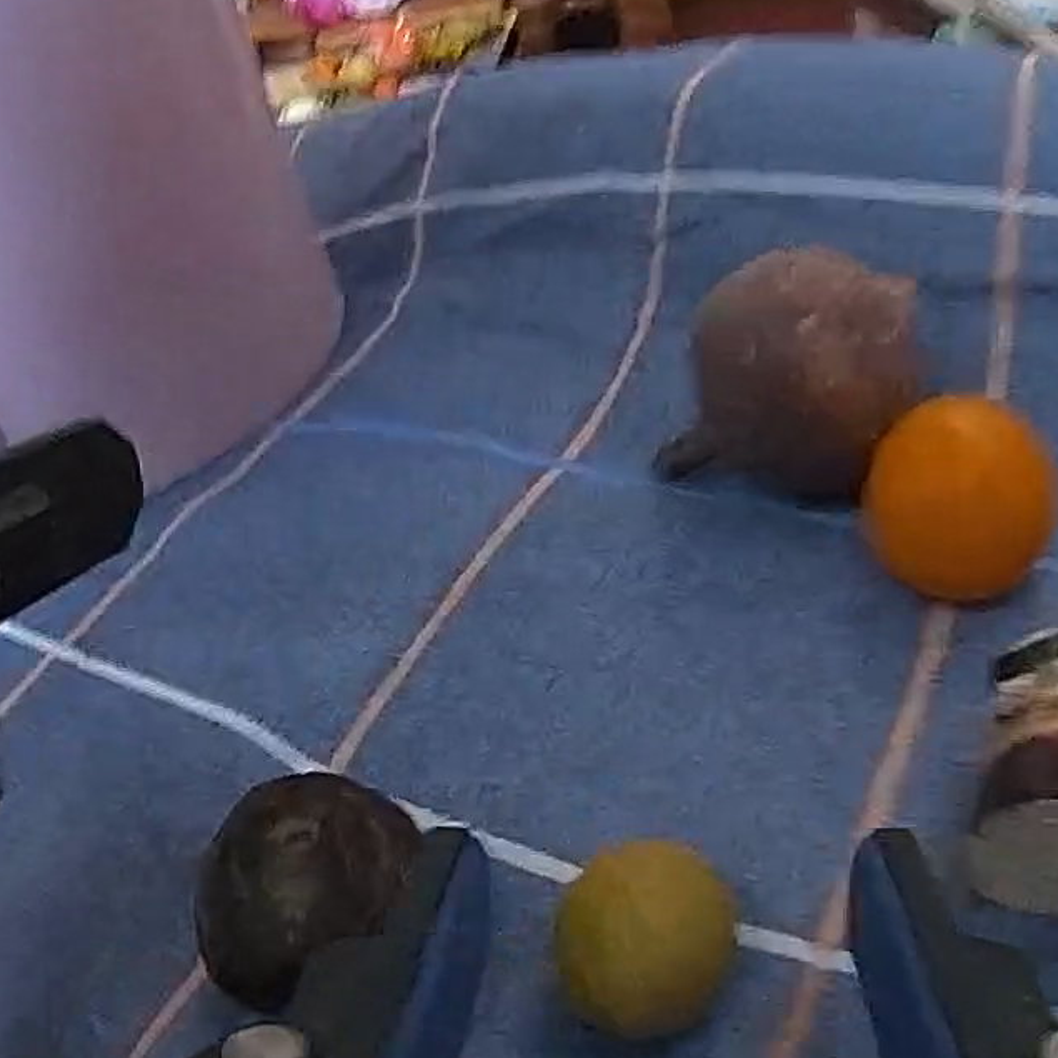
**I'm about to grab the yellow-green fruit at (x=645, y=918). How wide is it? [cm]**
2.4 centimetres

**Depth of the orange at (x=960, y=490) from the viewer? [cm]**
17.3 centimetres

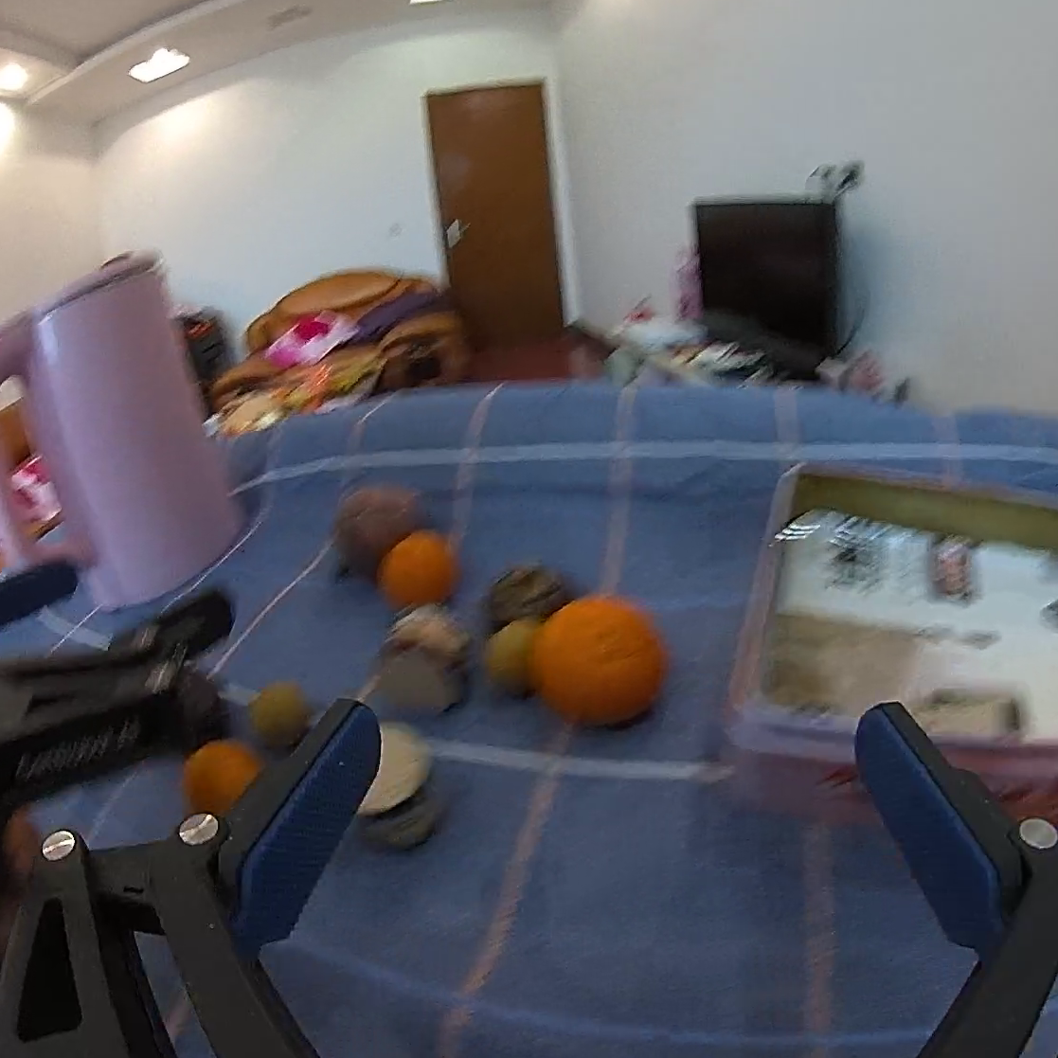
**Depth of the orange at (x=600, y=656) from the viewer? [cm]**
19.7 centimetres

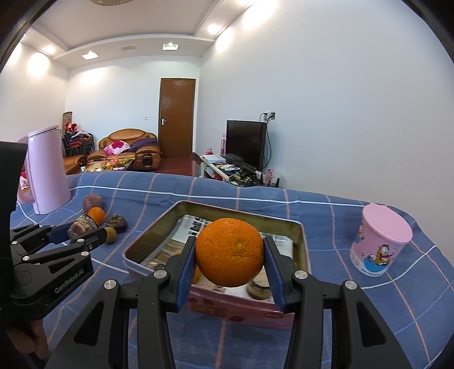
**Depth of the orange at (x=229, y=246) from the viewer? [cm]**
9.7 centimetres

